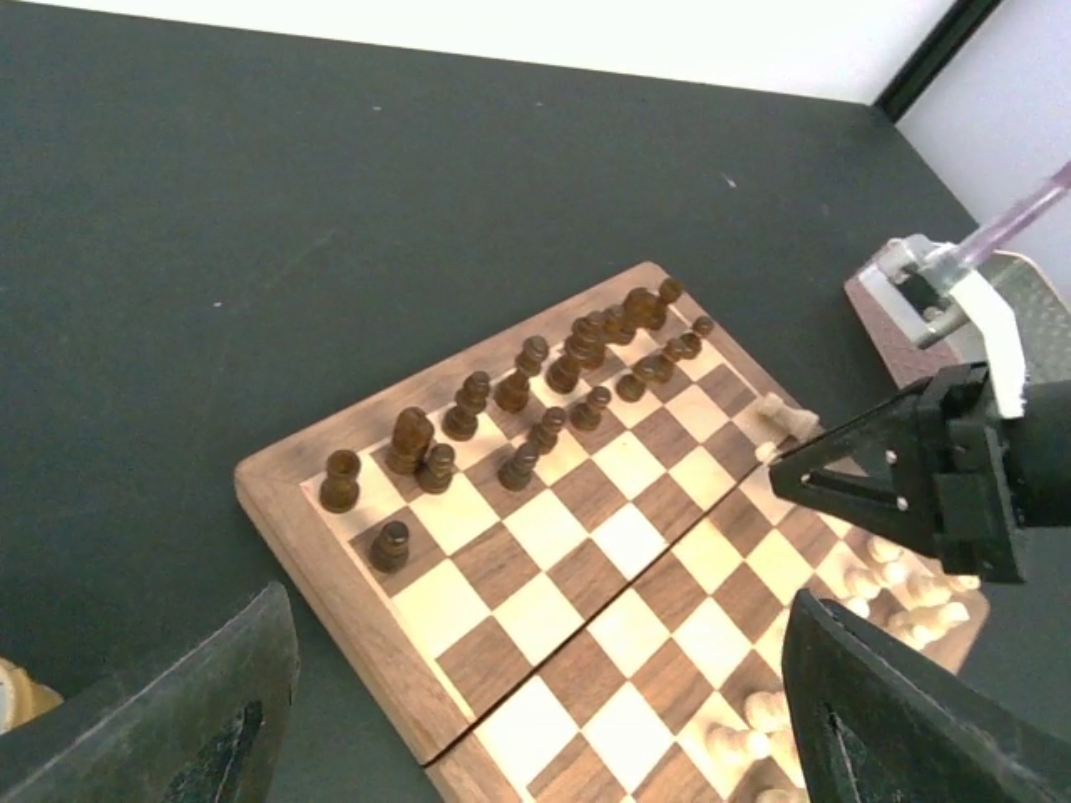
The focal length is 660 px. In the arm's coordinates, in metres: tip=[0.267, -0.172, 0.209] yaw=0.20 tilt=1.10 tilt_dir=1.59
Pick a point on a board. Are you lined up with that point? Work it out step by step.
Board: pixel (507, 576)
Spot straight below the gripper: (372, 779)
Error right in the picture ≈ 0.043 m
Error up in the picture ≈ 0.078 m
Picture right, in the arm's axes = (cos(yaw), sin(yaw)) = (cos(0.20), sin(0.20)) = (0.980, 0.199)
Picture up, in the arm's axes = (-sin(yaw), cos(yaw)) = (-0.199, 0.980)
Move = error right × picture right + error up × picture up = 0.043 × (0.980, 0.199) + 0.078 × (-0.199, 0.980) = (0.027, 0.085) m
Goal = tip + move = (0.267, -0.172) + (0.027, 0.085) = (0.294, -0.087) m
Distance to move = √(0.027² + 0.085²) = 0.089 m
Lined up (within 0.02 m)? 0.089 ≥ 0.02, so no
